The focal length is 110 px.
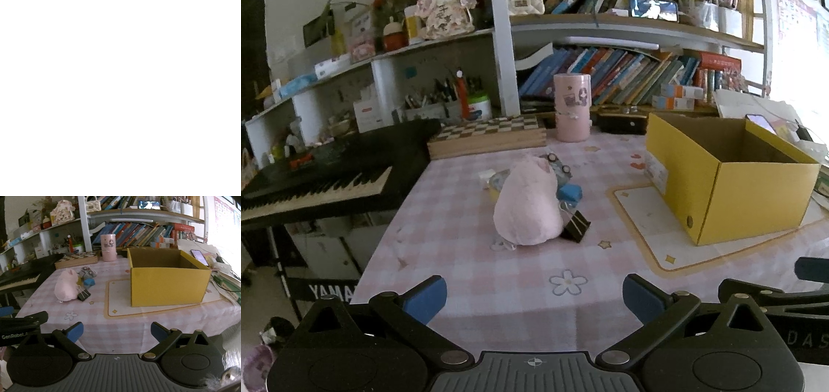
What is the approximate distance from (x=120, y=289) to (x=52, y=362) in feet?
1.185

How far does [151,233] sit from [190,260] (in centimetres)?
52.1

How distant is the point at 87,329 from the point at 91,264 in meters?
0.453

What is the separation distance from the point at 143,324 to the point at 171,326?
3.35 inches

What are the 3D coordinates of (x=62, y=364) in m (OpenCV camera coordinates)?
(-0.028, 0.036, 0.046)

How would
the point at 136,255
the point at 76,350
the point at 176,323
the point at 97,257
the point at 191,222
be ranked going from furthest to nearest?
the point at 191,222, the point at 97,257, the point at 136,255, the point at 176,323, the point at 76,350

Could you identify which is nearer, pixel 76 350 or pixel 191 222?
pixel 76 350

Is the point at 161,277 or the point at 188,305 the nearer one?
the point at 161,277

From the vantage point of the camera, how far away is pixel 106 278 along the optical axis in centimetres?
47.2

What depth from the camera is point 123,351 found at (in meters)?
0.362

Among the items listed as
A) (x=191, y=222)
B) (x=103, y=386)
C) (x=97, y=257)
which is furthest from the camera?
(x=191, y=222)

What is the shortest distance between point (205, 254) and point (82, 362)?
31.82 inches

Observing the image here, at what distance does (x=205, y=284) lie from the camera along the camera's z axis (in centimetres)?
25.3

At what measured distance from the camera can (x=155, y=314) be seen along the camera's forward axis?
287 millimetres

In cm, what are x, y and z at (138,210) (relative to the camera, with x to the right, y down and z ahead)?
(14.9, -57.5, 58.7)

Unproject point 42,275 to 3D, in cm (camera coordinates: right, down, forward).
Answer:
(-43.9, -12.3, 56.6)

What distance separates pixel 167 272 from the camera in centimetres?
24.4

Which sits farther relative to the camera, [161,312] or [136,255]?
[136,255]

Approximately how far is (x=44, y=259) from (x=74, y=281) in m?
0.612

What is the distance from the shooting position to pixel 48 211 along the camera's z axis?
2.035 feet

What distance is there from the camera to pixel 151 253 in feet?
1.369

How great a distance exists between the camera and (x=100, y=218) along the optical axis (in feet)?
2.646

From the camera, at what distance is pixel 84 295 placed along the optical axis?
1.191 feet
